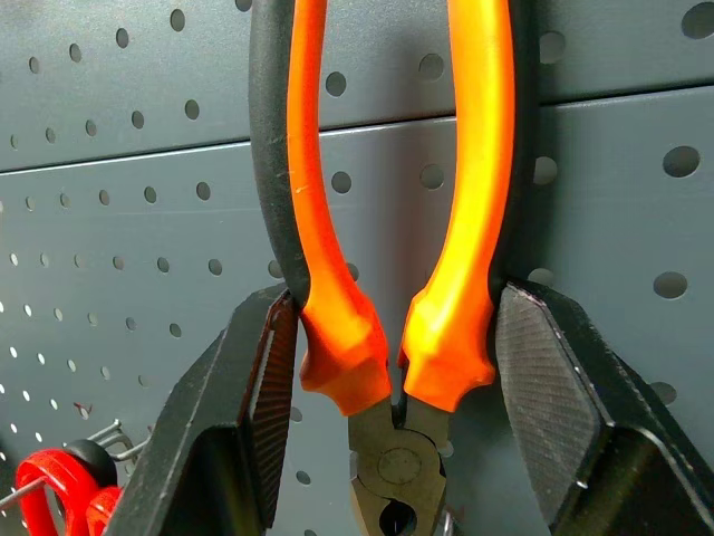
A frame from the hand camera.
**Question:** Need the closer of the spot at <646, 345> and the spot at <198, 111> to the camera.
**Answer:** The spot at <646, 345>

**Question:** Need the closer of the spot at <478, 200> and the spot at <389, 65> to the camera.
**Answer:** The spot at <478, 200>

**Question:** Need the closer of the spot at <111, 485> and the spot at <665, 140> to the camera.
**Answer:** The spot at <665, 140>

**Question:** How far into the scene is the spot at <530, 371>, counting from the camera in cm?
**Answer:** 7.7 centimeters

